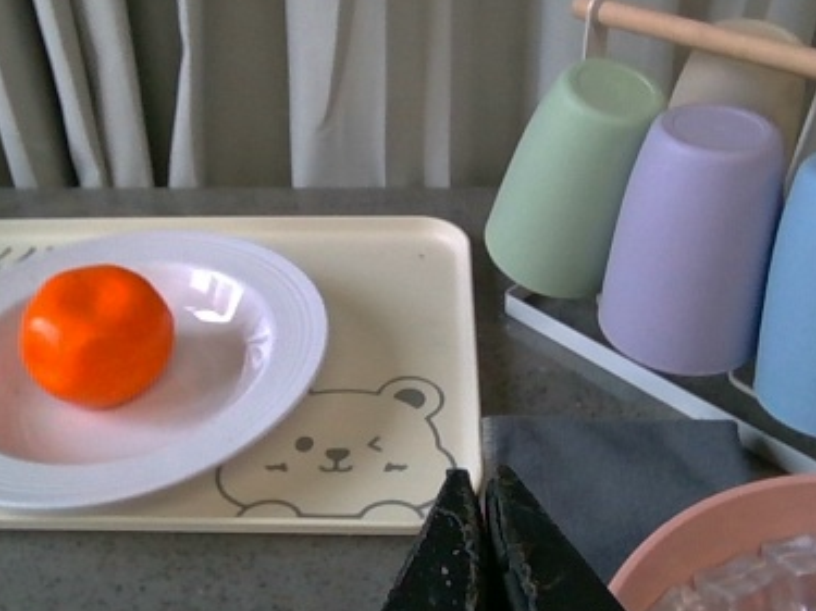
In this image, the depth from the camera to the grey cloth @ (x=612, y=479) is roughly 39.2 centimetres.
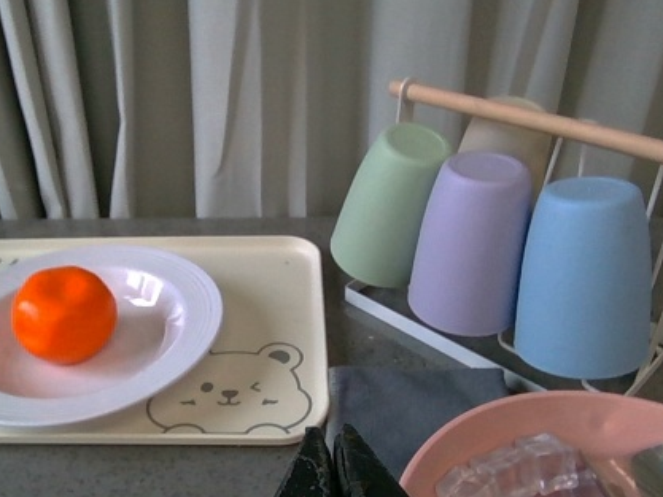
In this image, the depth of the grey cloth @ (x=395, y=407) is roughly 42.4 centimetres.
